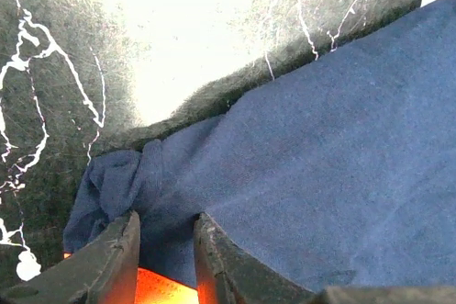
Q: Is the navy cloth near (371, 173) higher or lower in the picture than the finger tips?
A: higher
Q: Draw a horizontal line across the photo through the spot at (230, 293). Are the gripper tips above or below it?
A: above
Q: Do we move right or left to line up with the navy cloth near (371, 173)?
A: right
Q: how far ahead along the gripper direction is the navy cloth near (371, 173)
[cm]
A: 1.9
